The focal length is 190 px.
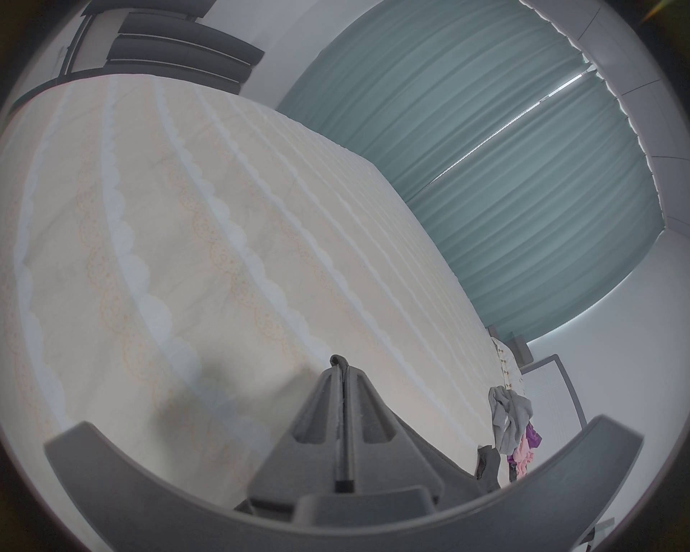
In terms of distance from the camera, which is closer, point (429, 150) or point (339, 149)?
point (339, 149)

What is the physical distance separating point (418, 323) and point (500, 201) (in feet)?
4.794

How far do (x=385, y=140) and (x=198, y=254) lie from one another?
5.390 feet

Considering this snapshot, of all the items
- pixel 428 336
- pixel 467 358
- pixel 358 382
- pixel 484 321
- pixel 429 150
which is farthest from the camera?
pixel 484 321

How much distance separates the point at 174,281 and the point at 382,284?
0.804ft

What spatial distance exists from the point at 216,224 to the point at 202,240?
2.1 centimetres

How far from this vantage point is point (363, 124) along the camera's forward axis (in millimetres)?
1290

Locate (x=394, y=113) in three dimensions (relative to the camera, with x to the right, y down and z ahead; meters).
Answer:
(0.399, -1.295, 1.160)

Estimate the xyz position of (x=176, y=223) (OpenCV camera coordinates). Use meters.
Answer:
(-0.120, -0.038, 0.103)

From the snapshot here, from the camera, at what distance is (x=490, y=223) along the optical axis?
1.174 metres

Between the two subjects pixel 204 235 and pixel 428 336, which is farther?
pixel 428 336

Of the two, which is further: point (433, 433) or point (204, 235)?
point (433, 433)

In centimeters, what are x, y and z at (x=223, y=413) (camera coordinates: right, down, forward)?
(-6.5, 7.4, 7.5)

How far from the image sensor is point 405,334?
24.9cm

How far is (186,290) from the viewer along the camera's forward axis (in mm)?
93

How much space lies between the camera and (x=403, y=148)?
48.97 inches

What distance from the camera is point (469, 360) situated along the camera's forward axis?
43.6 cm

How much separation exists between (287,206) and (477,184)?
4.993 ft

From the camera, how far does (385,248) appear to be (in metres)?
0.363

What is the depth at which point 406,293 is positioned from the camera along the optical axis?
32.3 cm

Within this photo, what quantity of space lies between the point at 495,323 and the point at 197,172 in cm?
208.4

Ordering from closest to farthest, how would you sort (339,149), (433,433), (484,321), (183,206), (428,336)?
(183,206), (433,433), (428,336), (339,149), (484,321)

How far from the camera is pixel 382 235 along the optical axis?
38.9 cm
